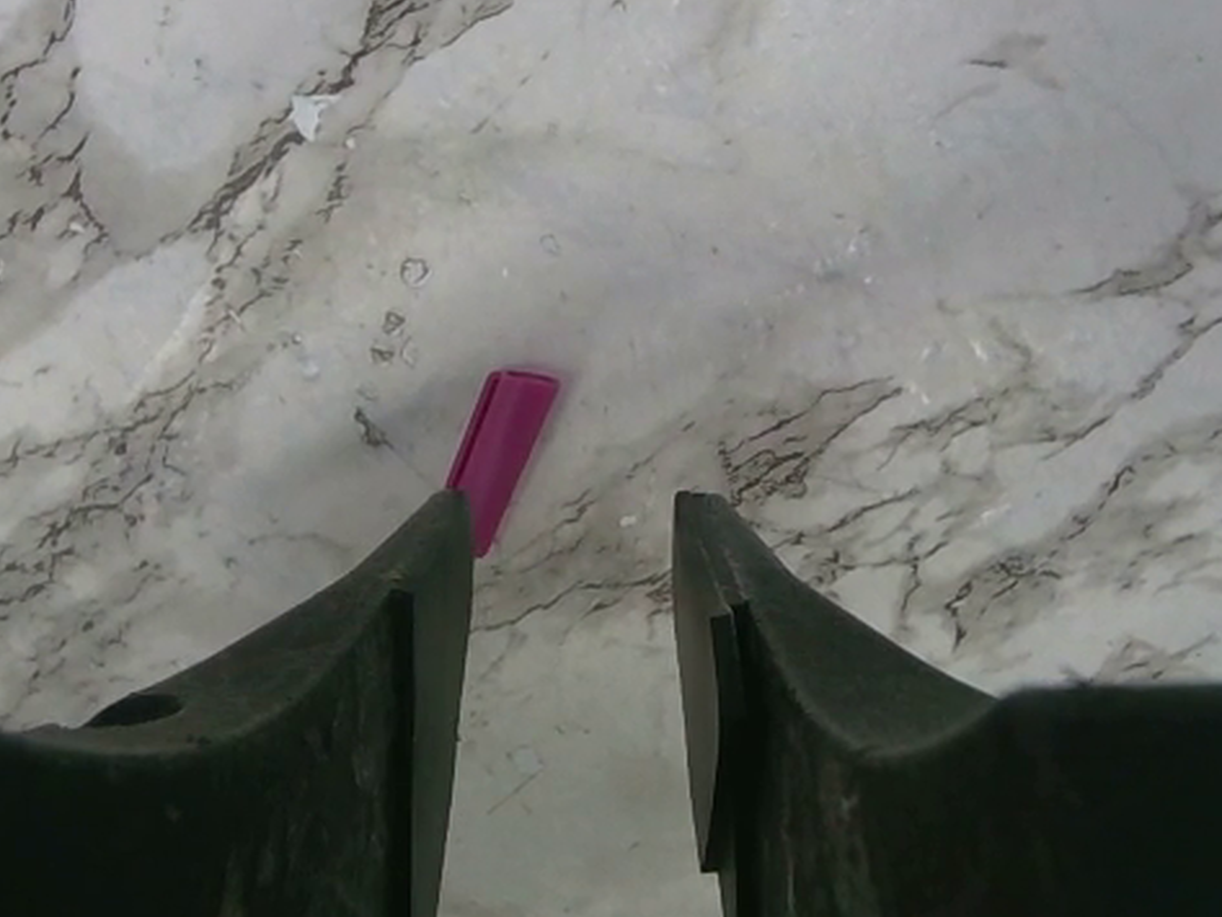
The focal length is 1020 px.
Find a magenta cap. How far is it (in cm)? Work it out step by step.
Pixel: (515, 406)
Opposite edges: (459, 444), (522, 469)
Size in the image = sqrt((522 - 459)^2 + (469 - 444)^2) = 68 px
Real size ≈ 1.4 cm
Distance from the camera = focal length * real size / size in the image = 1020 * 1.4 / 68 = 21.0 cm
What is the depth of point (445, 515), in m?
0.136
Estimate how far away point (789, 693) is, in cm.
7.7
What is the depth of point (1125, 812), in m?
0.032
